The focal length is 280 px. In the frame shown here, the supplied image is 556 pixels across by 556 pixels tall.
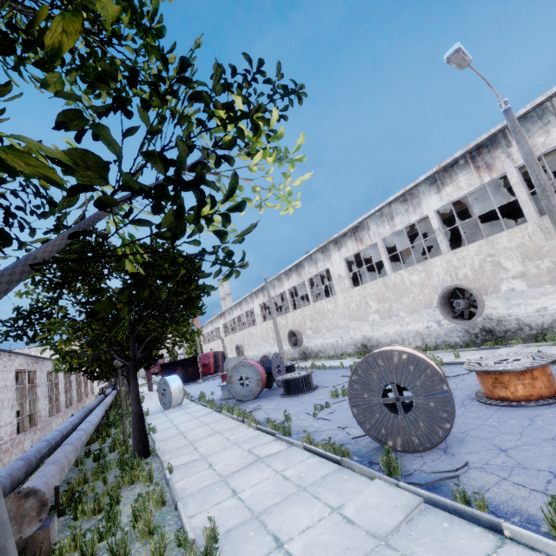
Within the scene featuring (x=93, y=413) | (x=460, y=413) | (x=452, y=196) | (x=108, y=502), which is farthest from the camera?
(x=452, y=196)

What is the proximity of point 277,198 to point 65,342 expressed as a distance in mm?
8357

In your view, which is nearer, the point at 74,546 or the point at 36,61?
the point at 36,61

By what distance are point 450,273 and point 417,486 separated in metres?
14.1

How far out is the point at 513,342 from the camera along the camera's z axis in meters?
13.1

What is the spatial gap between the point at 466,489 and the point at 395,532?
141 centimetres

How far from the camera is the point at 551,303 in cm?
1226

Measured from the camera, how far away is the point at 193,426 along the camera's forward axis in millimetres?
12266

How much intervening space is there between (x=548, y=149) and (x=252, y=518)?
1706cm

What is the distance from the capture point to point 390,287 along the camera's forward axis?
63.9 ft

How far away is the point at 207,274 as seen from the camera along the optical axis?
9.63ft

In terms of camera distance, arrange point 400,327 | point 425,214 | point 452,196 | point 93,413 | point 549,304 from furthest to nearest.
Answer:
point 400,327
point 425,214
point 452,196
point 93,413
point 549,304

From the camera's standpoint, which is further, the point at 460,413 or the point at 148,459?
the point at 148,459

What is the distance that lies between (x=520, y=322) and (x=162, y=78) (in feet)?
56.0

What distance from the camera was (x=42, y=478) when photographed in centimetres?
539

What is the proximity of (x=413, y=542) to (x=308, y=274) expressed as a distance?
24.5 m

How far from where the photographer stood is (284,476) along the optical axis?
5945mm

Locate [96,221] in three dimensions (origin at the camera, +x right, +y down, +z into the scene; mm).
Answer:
(-1519, -477, 2332)

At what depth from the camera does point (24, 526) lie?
4.59 meters

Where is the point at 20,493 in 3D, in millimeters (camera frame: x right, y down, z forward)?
(-4329, 3628, 4672)

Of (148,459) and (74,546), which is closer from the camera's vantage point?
(74,546)

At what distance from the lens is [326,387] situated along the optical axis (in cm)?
1391

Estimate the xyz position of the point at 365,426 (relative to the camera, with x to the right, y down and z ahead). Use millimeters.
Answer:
(1917, 3253, 6105)
